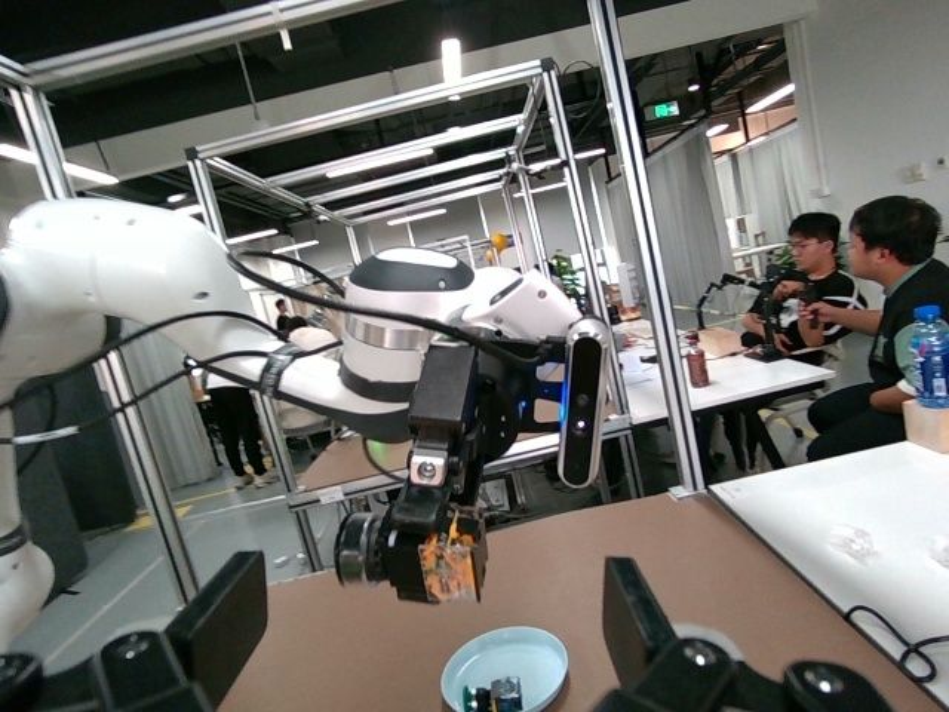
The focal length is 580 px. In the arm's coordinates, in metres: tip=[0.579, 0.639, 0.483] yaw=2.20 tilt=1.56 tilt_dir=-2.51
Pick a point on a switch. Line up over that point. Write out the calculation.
Switch: at (451, 559)
Going straight down, the gripper lands: below the image
Offset right in the image ≈ -0.031 m
Offset up in the image ≈ 0.212 m
Image right, in the arm's axes = (cos(yaw), sin(yaw)) = (cos(2.20), sin(2.20)) = (-0.589, 0.808)
Image up, in the arm's axes = (-sin(yaw), cos(yaw)) = (-0.808, -0.589)
Move = offset right × image right + offset up × image up = -0.031 × (-0.589, 0.808) + 0.212 × (-0.808, -0.589) = (-0.153, -0.150) m
Goal = tip + move = (0.579, 0.639) + (-0.153, -0.150) = (0.426, 0.489) m
Length of the move = √((-0.153)² + (-0.150)²) = 0.214 m
Lined up already (within 0.02 m)? 0.214 ≥ 0.02, so no
